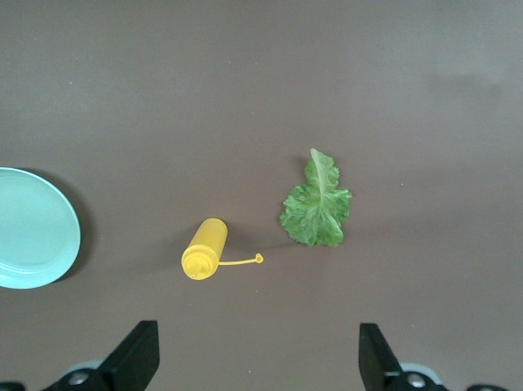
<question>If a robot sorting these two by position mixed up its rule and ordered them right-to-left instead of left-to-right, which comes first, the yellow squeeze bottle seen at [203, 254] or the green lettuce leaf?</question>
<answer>The green lettuce leaf.</answer>
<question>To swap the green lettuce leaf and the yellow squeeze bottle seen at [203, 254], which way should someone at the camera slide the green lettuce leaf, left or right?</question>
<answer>Left.</answer>
